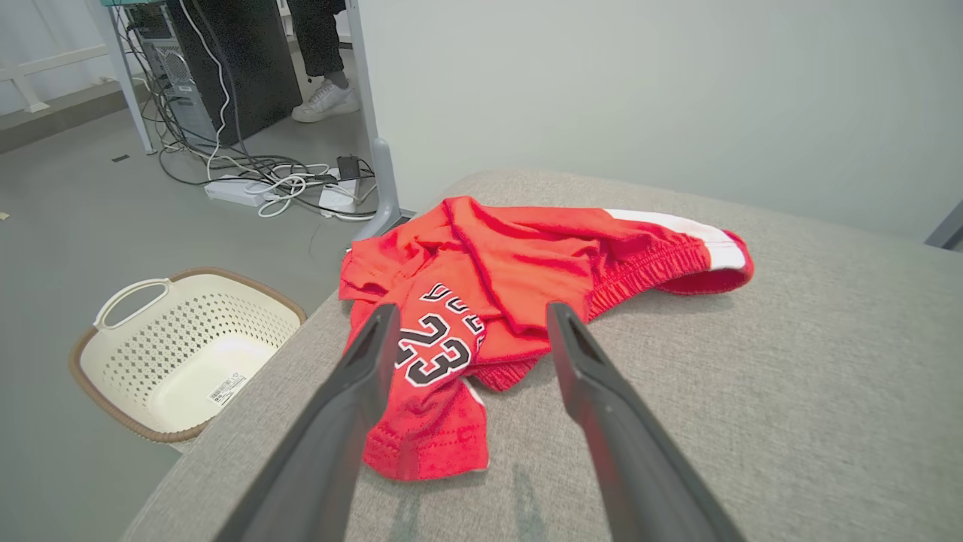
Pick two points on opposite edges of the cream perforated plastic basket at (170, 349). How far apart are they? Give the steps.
Real size ≈ 25.1 cm
Opposite edges: (110, 413), (239, 276)
Size in pixels = √((239 − 110)² + (413 − 276)²) = 188 px
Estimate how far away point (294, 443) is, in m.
0.06
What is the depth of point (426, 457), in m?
0.16
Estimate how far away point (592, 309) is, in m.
0.22
